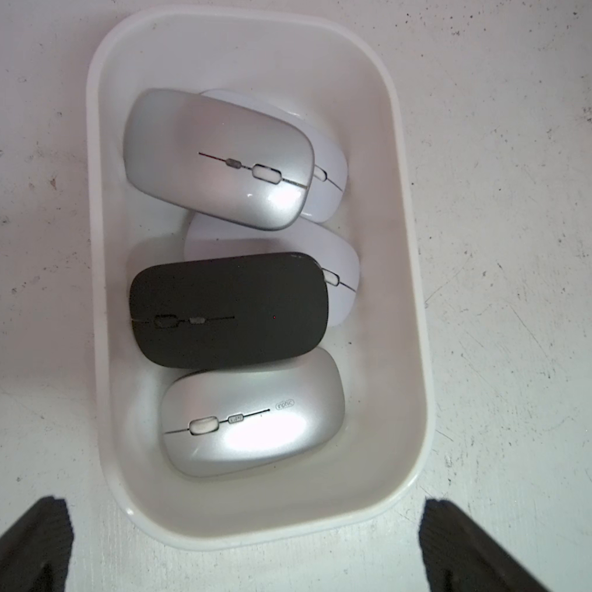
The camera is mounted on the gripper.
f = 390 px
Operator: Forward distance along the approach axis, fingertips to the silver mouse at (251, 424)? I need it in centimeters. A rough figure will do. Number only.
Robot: 10
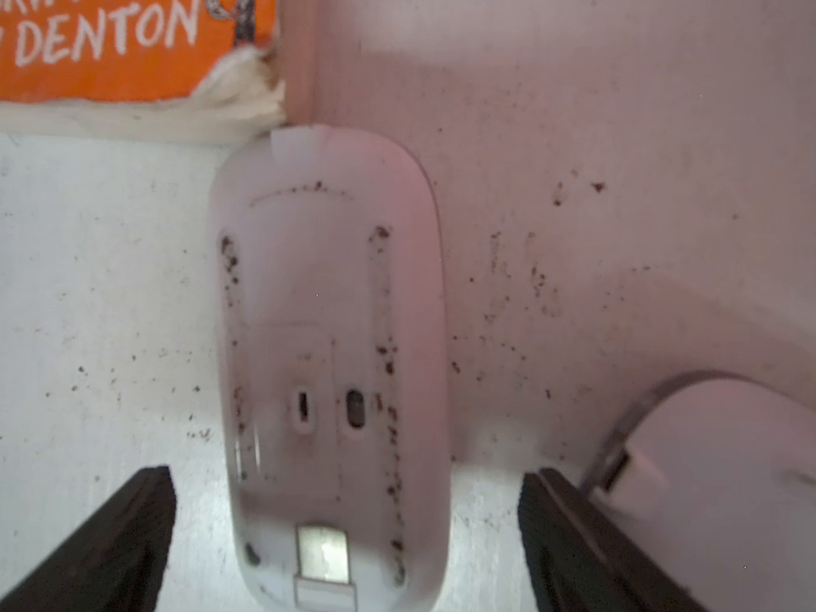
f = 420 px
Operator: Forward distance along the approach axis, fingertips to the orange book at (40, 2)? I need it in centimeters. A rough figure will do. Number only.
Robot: 4
